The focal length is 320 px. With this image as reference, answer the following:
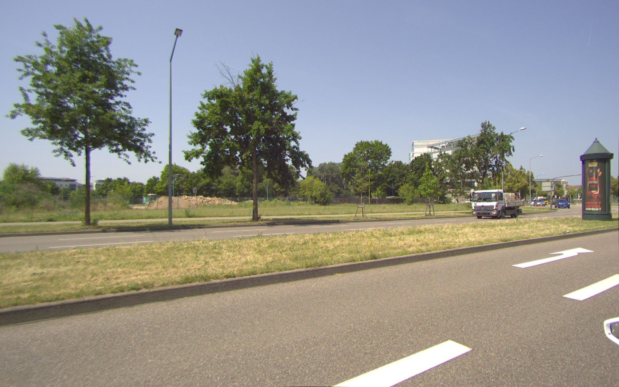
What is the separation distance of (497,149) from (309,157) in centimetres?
2516

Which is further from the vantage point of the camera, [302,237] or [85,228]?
[85,228]

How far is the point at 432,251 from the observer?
7.90m

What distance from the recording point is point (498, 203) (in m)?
28.1

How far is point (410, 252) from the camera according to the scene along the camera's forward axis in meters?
7.61

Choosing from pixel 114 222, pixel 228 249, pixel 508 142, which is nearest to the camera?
pixel 228 249

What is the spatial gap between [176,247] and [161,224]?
434 inches

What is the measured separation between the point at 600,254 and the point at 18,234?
807 inches

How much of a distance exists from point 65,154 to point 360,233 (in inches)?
651

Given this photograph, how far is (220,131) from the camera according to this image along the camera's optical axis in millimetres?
21224

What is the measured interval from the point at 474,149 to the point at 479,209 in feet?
30.4

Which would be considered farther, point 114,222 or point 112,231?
point 114,222

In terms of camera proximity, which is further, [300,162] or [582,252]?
[300,162]

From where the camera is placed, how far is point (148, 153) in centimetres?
1835

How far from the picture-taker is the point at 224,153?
22.3 meters

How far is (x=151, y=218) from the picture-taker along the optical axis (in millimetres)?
21328

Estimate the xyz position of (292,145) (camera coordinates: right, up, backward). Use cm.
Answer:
(-136, 340, -2226)

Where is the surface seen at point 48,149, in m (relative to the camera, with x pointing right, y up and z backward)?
(-13.36, 2.28, -16.12)

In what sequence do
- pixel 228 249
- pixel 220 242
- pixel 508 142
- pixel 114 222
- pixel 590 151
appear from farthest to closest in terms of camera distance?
pixel 508 142 → pixel 590 151 → pixel 114 222 → pixel 220 242 → pixel 228 249

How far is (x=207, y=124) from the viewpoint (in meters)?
20.4

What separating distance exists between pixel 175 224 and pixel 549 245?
16817 mm

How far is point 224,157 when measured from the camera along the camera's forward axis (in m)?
22.2

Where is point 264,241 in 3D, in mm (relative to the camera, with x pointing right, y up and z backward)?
(-1245, -1168, -8403)
